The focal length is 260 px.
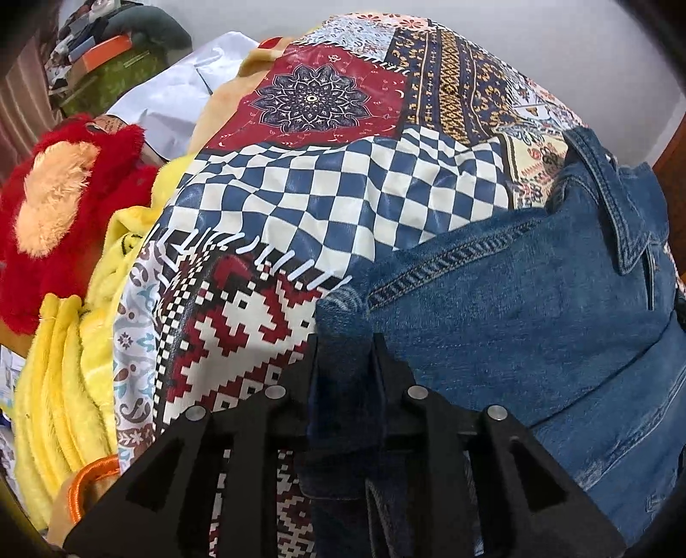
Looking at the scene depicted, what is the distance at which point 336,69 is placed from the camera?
232 millimetres

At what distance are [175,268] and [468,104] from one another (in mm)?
330

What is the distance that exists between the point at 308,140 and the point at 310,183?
69mm

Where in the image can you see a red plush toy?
(64,206)

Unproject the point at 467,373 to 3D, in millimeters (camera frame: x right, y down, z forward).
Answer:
(56, 44, 105)

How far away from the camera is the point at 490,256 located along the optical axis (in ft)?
0.418

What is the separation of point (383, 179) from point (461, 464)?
0.141 metres

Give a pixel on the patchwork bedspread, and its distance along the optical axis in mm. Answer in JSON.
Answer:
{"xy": [326, 185], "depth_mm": 137}

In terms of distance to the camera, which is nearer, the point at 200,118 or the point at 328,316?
the point at 328,316

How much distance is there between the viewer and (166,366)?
8.6cm

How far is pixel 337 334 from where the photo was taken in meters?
0.108

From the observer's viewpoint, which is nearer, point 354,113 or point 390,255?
point 390,255

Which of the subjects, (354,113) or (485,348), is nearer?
(485,348)

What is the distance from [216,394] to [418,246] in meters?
0.124

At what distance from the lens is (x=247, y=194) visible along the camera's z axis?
127 mm

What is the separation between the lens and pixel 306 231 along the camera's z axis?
0.411 feet

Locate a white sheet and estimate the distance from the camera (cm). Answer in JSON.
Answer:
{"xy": [172, 95], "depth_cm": 32.6}

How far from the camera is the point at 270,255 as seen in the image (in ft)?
0.381

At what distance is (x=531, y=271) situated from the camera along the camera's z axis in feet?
0.380

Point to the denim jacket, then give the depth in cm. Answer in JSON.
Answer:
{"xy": [536, 326], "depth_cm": 10.5}

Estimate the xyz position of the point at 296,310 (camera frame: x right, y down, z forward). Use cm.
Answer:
(-2.2, 1.6, 12.0)
